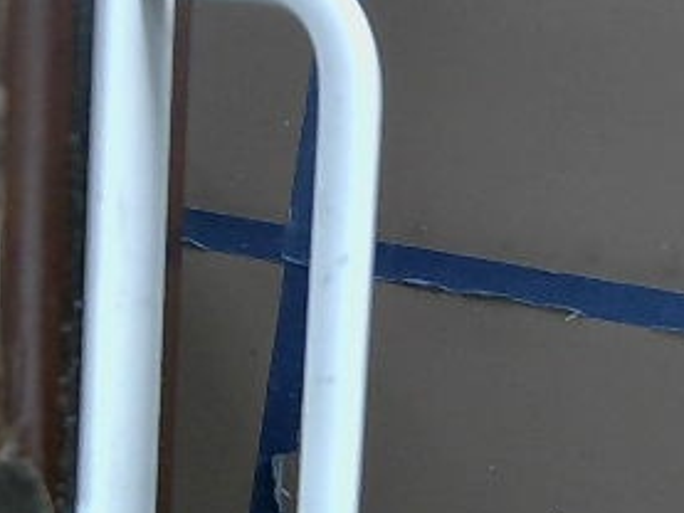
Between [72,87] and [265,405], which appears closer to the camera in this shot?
[72,87]

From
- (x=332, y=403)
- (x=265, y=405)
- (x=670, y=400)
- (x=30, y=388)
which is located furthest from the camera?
(x=265, y=405)

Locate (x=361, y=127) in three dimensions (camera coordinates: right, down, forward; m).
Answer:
(0.002, -0.016, 0.141)

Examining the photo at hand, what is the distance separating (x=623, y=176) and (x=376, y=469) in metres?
0.097

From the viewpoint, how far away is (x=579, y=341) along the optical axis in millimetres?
282

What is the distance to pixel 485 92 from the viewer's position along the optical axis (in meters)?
0.283

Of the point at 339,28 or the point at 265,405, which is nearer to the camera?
the point at 339,28

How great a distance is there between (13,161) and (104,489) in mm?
44

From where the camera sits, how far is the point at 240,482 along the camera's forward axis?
0.992 feet

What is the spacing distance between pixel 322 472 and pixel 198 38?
17.6 centimetres

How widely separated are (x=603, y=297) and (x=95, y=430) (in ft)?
0.559

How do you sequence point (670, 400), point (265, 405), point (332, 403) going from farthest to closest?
point (265, 405), point (670, 400), point (332, 403)

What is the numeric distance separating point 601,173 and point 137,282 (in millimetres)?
164

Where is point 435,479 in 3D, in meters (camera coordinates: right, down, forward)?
(0.024, 0.057, 0.291)

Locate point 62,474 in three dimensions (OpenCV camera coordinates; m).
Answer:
(-0.032, 0.025, 0.135)

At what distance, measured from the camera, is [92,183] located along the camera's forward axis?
5.26 inches

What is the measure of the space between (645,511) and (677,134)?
0.093 m

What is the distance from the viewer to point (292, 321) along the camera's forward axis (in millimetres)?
297

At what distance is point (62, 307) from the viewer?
12.9cm

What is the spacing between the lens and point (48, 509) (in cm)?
13.3

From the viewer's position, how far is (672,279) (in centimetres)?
27.6

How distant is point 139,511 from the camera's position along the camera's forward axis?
149 millimetres
